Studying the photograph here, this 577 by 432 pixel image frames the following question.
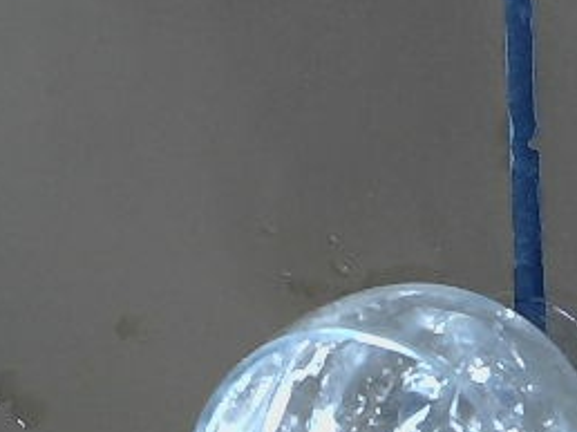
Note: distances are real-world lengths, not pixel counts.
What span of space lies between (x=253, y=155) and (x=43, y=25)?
11.9 cm

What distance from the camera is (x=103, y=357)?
0.427m

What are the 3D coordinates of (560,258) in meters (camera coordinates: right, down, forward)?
(0.094, 0.014, 0.365)

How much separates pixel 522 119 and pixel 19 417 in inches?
9.48

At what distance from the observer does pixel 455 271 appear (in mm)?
378

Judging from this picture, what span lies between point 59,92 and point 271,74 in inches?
3.93

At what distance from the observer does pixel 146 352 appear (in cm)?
42.1

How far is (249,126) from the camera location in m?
0.410

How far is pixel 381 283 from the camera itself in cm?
38.7

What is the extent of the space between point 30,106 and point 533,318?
0.230 m

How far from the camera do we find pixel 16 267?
445 mm

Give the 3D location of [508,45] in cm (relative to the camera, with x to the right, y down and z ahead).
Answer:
(8.0, -6.2, 37.5)

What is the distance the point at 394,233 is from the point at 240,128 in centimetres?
7.6

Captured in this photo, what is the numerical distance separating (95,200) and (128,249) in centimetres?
2.7

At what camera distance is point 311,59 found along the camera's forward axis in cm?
40.2

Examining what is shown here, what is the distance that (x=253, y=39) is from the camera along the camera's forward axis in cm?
41.1

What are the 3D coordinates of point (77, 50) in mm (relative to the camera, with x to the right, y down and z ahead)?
(-92, -72, 441)

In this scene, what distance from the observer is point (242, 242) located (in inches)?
16.06
